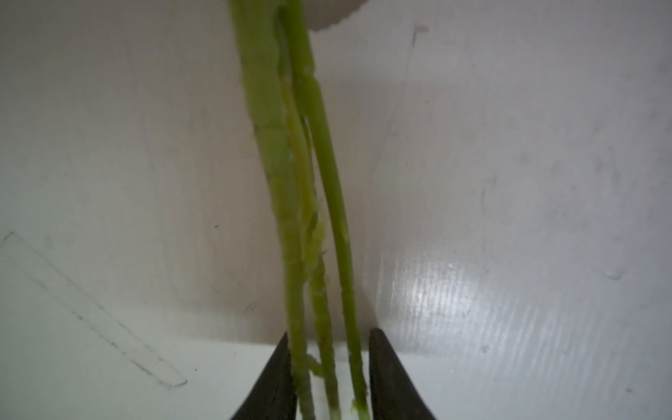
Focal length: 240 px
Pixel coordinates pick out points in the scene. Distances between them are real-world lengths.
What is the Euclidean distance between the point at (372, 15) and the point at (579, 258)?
They're about 10.2 cm apart.
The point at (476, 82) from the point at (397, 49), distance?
About 2.6 cm, straight-line.
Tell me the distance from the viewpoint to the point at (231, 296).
Looks like 9.9 cm.
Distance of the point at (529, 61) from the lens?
The depth is 6.8 cm.
